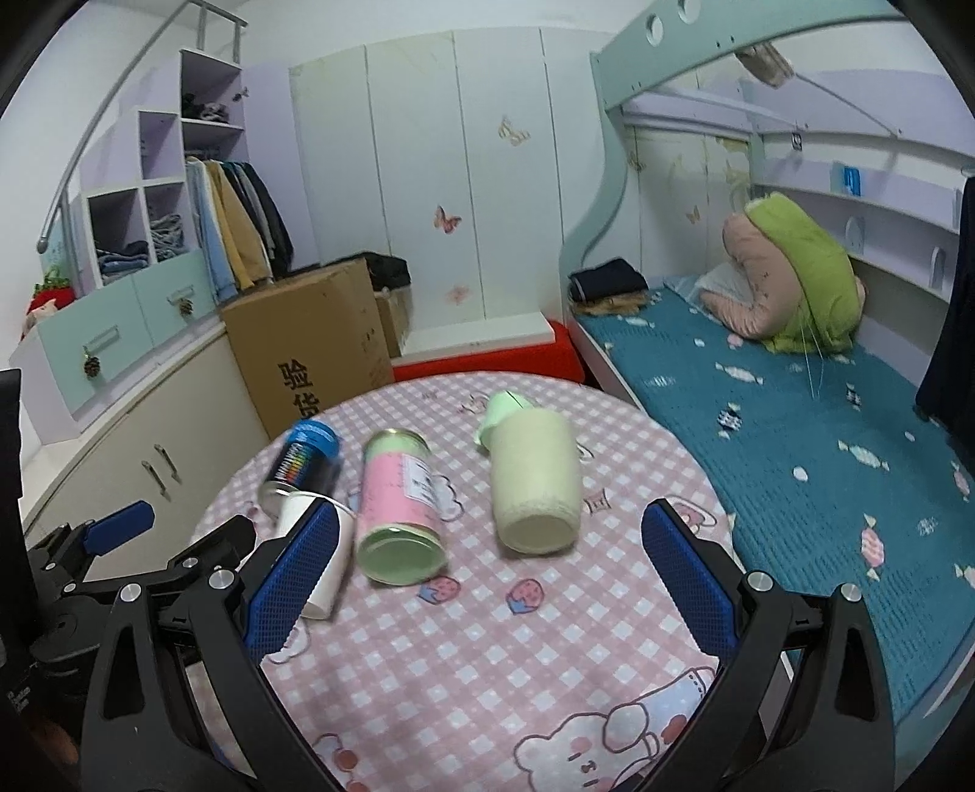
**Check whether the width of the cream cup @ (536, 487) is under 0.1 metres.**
yep

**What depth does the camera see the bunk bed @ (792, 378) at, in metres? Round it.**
Close to 0.90 metres.

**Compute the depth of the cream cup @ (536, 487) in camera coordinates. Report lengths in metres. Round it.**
Roughly 0.26 metres.

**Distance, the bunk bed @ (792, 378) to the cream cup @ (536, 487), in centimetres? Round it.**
Looks like 114 centimetres.

